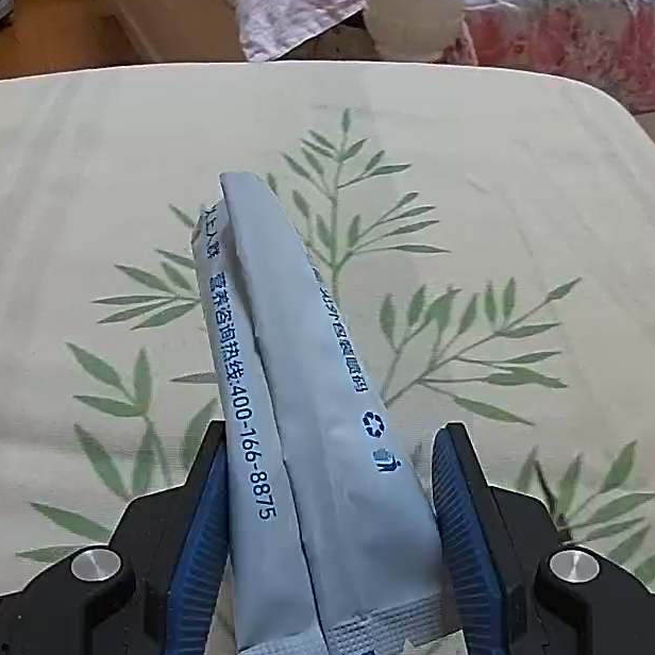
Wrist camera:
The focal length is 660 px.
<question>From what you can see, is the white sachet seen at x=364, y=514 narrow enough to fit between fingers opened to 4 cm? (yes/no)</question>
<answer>yes</answer>
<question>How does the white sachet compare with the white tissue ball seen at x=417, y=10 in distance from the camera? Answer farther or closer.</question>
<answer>closer</answer>
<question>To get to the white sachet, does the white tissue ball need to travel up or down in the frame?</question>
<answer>down</answer>
